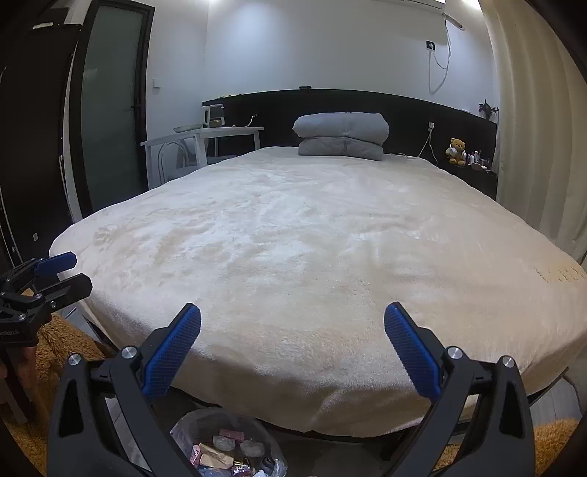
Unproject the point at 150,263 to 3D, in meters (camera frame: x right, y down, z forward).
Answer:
(-0.220, 0.031, 0.306)

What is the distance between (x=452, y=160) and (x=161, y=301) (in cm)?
218.9

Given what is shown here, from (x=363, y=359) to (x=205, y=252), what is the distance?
25.5 cm

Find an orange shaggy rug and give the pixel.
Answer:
(62, 345)

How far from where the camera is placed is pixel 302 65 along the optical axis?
1.627m

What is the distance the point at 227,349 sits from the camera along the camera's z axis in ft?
0.689

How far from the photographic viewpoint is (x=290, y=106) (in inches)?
71.32

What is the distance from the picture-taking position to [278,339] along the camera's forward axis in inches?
8.40

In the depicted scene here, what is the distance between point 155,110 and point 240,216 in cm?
175.5

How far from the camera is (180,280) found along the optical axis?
0.922 ft

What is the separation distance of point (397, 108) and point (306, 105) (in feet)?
2.739

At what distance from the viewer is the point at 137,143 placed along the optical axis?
4.354 feet

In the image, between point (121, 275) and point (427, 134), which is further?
point (427, 134)

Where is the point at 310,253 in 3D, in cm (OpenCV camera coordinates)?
(2.7, 1.4, 30.9)

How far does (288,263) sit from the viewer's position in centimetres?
29.5

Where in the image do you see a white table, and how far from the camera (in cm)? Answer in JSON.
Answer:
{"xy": [198, 138], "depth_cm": 117.5}

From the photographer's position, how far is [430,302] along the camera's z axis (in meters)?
0.223

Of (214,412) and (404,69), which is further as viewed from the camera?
(404,69)

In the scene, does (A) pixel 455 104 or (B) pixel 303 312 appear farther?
(A) pixel 455 104
